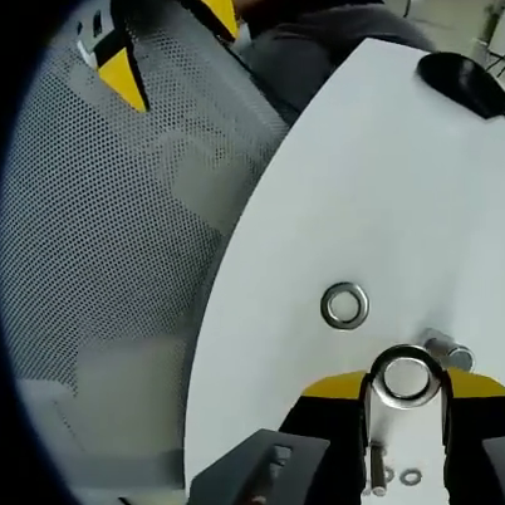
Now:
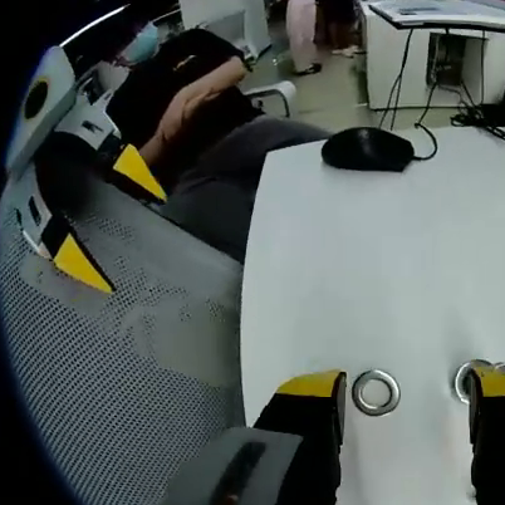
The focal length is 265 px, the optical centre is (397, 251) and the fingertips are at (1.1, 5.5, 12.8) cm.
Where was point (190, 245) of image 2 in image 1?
[247, 92]
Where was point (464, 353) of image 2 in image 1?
[438, 317]
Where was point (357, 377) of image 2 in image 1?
[336, 283]
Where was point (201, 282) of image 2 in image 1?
[242, 129]
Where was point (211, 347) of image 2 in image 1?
[225, 191]
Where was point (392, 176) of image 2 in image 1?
[474, 119]
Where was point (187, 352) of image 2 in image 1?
[203, 188]
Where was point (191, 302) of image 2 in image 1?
[226, 144]
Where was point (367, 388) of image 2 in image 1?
[339, 298]
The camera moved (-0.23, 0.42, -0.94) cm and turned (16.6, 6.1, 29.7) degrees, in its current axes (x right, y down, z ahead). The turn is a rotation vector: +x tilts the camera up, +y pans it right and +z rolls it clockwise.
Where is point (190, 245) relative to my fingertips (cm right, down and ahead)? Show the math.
Same point in image 1: (247, 92)
Lens distortion: too large to triangulate
Estimated depth ≈ 20.3 cm
Right of the camera ≈ -20.5 cm
Down from the camera ≈ -0.6 cm
Offset = (right, down, depth) − fingertips = (-20.5, -0.6, 20.3) − (1.1, 5.5, 12.8) = (-21.6, -6.1, 7.5) cm
Is that point where the fingertips would close? no
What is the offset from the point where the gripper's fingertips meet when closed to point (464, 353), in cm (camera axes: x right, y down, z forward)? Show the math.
Same point in image 1: (438, 317)
Lens distortion: too large to triangulate
Estimated depth ≈ 19.8 cm
Right of the camera ≈ 5.4 cm
Down from the camera ≈ 8.2 cm
Offset = (right, down, depth) − fingertips = (5.4, 8.2, 19.8) − (1.1, 5.5, 12.8) = (4.3, 2.7, 7.0) cm
Is that point where the fingertips would close? no
